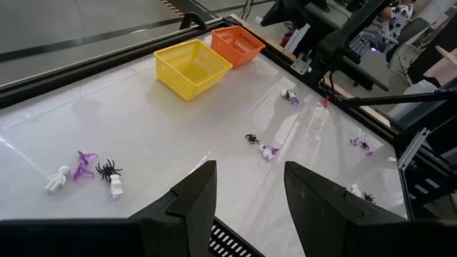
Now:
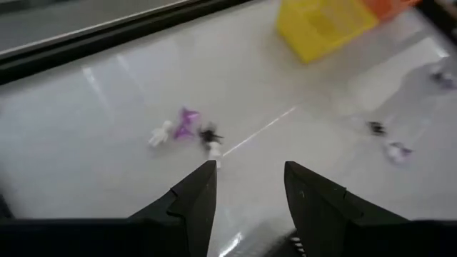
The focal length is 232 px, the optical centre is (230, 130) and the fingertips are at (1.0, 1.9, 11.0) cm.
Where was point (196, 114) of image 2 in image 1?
[94, 156]
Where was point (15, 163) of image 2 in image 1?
out of view
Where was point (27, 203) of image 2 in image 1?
out of view
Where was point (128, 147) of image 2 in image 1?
[22, 197]
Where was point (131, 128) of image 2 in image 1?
[24, 179]
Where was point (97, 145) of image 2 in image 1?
out of view
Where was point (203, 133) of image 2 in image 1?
[103, 170]
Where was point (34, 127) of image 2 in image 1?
out of view
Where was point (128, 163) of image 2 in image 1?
[23, 212]
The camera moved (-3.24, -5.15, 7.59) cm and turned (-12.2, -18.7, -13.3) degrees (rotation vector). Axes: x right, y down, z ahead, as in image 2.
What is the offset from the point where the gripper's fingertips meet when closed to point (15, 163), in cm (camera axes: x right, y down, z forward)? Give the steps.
In image 1: out of view, so can't triangulate
Depth ≈ 22.0 cm
Right of the camera ≈ -20.7 cm
Down from the camera ≈ 3.1 cm
Offset = (right, down, depth) − fingertips = (-20.7, 3.1, 22.0) − (1.0, 1.9, 11.0) = (-21.7, 1.2, 11.0) cm
If I closed now, would that point be between the fingertips? no
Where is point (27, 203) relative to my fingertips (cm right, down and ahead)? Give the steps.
In image 1: out of view, so can't triangulate
Depth ≈ 21.1 cm
Right of the camera ≈ -18.7 cm
Down from the camera ≈ 6.7 cm
Offset = (right, down, depth) − fingertips = (-18.7, 6.7, 21.1) − (1.0, 1.9, 11.0) = (-19.7, 4.8, 10.1) cm
If I closed now, would that point be between the fingertips? no
